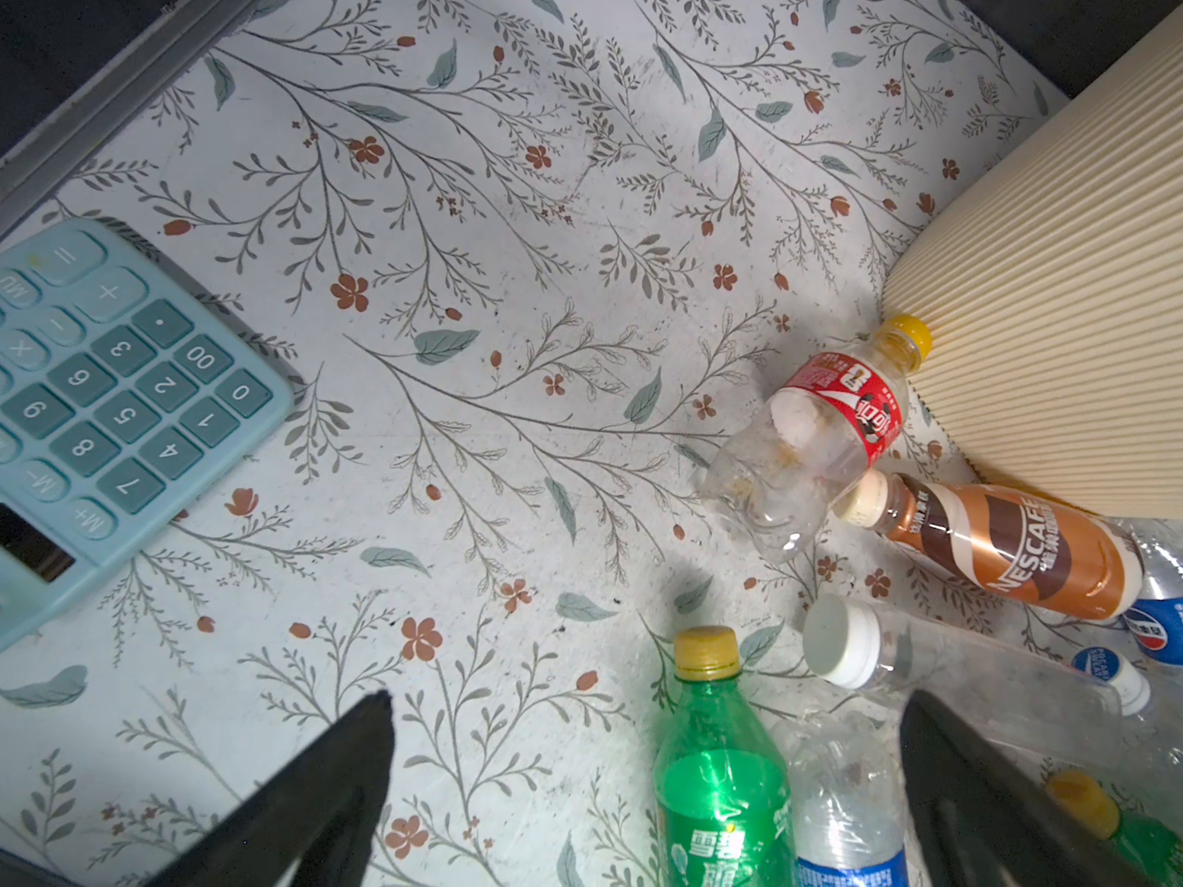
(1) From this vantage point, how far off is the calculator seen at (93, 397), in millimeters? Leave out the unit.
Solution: 207
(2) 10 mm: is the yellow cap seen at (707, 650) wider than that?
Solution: yes
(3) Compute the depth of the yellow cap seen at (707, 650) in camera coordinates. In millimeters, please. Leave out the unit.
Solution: 232
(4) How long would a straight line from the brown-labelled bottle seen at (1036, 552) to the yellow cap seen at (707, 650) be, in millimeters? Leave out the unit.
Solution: 188
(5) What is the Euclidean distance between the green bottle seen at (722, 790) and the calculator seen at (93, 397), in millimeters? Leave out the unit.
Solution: 297
